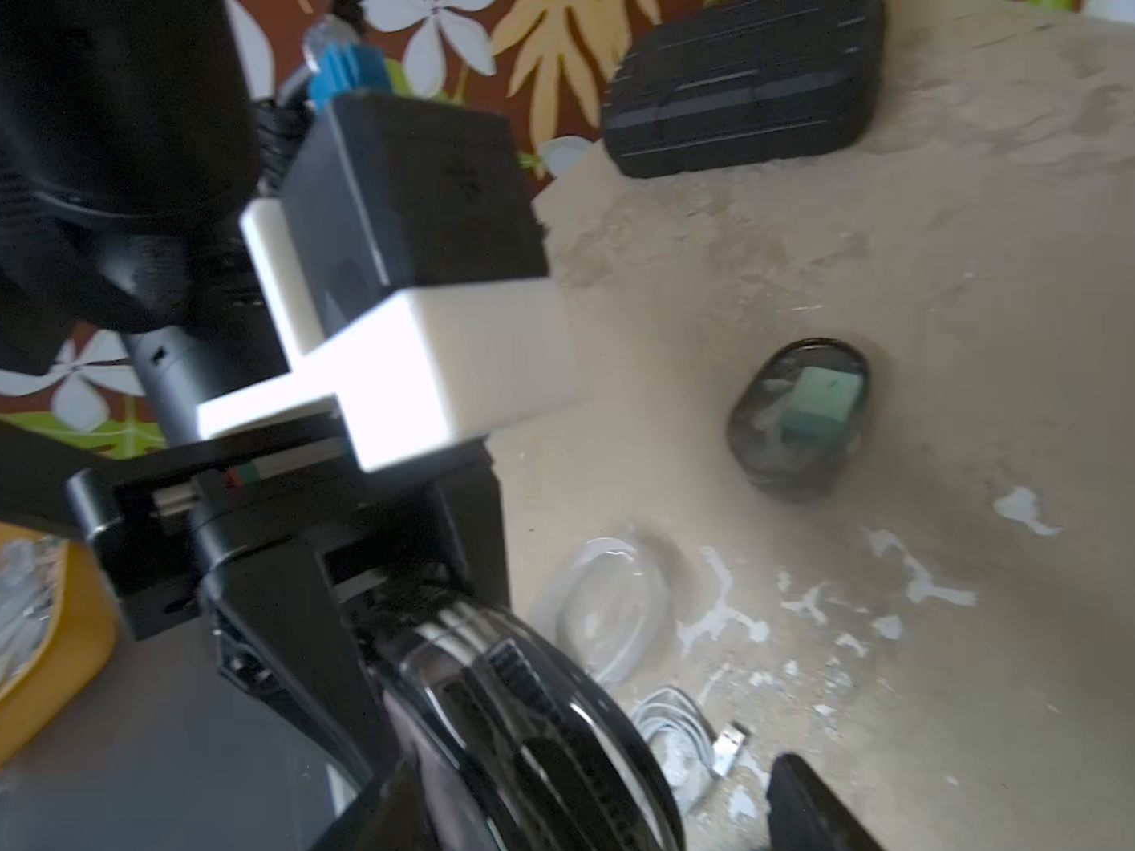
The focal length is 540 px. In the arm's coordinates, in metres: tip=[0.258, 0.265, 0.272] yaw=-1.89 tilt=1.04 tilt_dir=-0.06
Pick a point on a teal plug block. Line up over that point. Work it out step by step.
Teal plug block: pixel (826, 392)
Spot straight below the gripper: (626, 791)
Error right in the picture ≈ 0.070 m
Error up in the picture ≈ 0.220 m
Picture right, in the arm's axes = (cos(yaw), sin(yaw)) = (cos(-1.89), sin(-1.89)) = (-0.314, -0.949)
Picture up, in the arm's axes = (-sin(yaw), cos(yaw)) = (0.949, -0.314)
Move = error right × picture right + error up × picture up = 0.070 × (-0.314, -0.949) + 0.220 × (0.949, -0.314) = (0.187, -0.136) m
Target = tip + move = (0.258, 0.265) + (0.187, -0.136) = (0.445, 0.129) m
Length of the move = √(0.187² + (-0.136)²) = 0.231 m
Lined up to begin with (within 0.02 m)? 0.231 ≥ 0.02, so no
